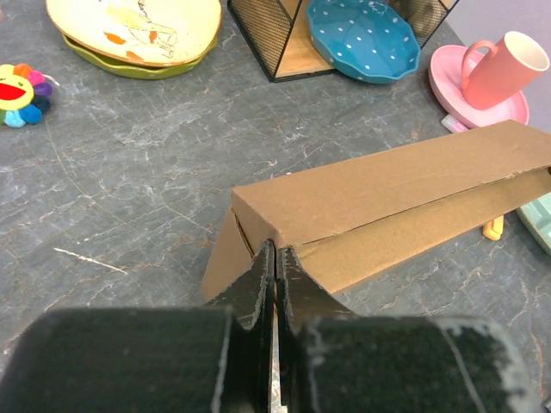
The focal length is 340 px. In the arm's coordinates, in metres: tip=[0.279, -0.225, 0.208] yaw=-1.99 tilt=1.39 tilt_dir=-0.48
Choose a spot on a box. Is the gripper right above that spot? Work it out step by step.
Box: at (355, 217)
Going straight down, the gripper lands at: (217, 324)
Error right in the picture ≈ 0.036 m
Error up in the picture ≈ 0.016 m
Picture right, in the arm's axes = (cos(yaw), sin(yaw)) = (cos(-1.99), sin(-1.99)) = (-0.407, -0.913)
Picture up, in the arm's axes = (-sin(yaw), cos(yaw)) = (0.913, -0.407)
Move = error right * picture right + error up * picture up = 0.036 * (-0.407, -0.913) + 0.016 * (0.913, -0.407) = (0.000, -0.039) m
Target = tip + move = (0.279, -0.225) + (0.000, -0.039) = (0.279, -0.264) m
Distance to move = sqrt(0.000^2 + (-0.039)^2) = 0.039 m
Lined up (within 0.02 m)? 0.039 >= 0.02, so no
